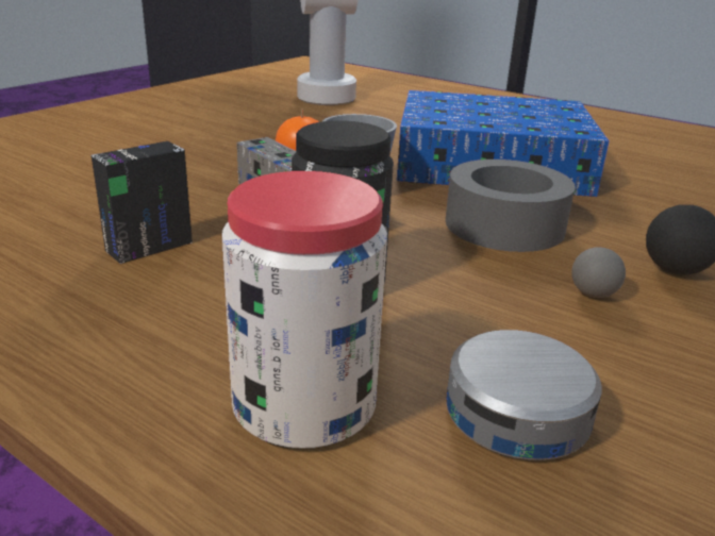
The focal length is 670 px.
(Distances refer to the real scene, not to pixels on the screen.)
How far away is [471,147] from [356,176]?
300 millimetres

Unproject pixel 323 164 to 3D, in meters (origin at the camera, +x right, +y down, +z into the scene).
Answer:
(-0.023, -0.071, 0.457)

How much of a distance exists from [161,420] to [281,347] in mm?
104

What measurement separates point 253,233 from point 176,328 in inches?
7.28

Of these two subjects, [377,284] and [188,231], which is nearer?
[377,284]

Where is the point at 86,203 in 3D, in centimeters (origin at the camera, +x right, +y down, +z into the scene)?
(-27.0, -6.4, 65.9)

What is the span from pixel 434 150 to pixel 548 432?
0.432 metres

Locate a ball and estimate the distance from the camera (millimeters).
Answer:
[684,239], 540 millimeters

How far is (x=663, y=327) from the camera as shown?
0.498 meters

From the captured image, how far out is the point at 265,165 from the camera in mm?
665

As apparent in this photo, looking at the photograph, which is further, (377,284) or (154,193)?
(154,193)

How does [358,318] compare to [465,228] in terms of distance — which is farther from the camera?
[465,228]

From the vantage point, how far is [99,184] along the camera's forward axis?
532mm

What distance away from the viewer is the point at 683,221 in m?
0.543

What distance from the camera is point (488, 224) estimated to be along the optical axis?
1.958 ft

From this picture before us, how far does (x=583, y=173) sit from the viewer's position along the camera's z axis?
2.366 feet

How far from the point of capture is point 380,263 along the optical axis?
1.107 feet

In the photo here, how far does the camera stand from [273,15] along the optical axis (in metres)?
1.689

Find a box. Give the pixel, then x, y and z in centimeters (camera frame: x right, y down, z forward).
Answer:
[498, 134], at (15.0, -14.2, 71.3)
